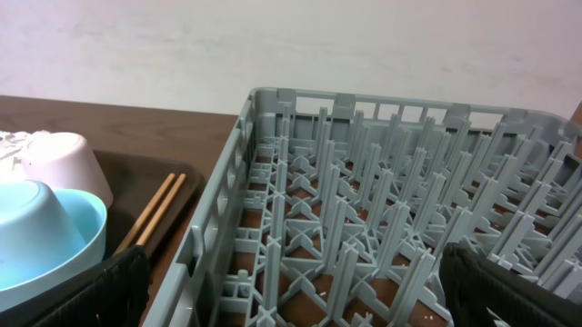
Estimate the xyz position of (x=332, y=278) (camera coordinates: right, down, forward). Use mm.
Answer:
(42, 111, 280)

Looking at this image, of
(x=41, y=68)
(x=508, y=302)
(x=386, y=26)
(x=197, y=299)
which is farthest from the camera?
(x=41, y=68)

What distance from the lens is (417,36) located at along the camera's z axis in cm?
51.2

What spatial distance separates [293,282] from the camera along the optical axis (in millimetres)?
265

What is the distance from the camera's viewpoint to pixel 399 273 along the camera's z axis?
0.283 meters

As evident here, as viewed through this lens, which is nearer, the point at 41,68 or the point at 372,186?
the point at 372,186

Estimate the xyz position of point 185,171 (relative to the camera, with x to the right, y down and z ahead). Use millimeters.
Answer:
(-145, 13, 418)

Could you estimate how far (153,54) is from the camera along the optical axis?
1.822 ft

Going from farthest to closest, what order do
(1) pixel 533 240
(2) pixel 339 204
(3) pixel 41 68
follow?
(3) pixel 41 68 → (1) pixel 533 240 → (2) pixel 339 204

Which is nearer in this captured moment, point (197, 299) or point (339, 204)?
point (197, 299)

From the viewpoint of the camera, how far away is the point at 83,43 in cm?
55.3

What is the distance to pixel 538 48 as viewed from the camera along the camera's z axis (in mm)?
508

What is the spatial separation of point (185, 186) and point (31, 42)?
0.473 m

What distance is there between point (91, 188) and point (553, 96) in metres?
0.763

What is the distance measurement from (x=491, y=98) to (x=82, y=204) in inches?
26.24

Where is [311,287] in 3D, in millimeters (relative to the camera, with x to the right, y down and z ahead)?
(21, 111, 261)

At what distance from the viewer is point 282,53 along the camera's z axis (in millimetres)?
541

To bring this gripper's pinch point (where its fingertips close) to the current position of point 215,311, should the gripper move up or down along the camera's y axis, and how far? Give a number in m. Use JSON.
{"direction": "down", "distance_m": 0.083}

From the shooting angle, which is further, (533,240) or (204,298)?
(533,240)

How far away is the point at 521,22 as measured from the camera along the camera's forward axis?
48.9cm

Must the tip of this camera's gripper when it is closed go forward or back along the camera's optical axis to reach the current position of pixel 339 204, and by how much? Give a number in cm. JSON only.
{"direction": "forward", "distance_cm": 15.8}

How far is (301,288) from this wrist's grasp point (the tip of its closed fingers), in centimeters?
19.3

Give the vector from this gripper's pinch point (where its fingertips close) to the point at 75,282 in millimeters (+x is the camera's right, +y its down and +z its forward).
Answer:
(-52, -6, -24)

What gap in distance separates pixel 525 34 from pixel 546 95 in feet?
0.439

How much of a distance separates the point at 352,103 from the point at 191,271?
364 mm

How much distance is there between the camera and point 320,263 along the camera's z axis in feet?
0.923

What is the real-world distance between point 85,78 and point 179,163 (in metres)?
0.340
